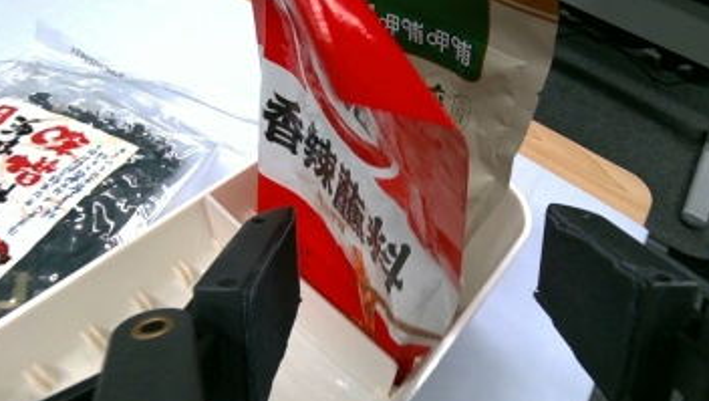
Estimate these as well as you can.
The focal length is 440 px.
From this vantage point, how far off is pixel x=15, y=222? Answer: 0.242 m
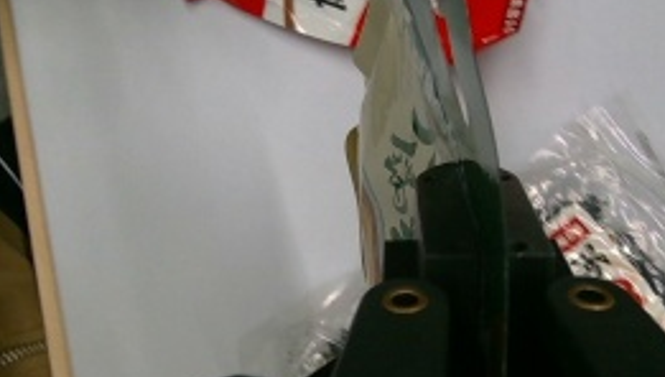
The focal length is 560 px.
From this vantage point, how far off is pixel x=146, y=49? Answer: 0.354 m
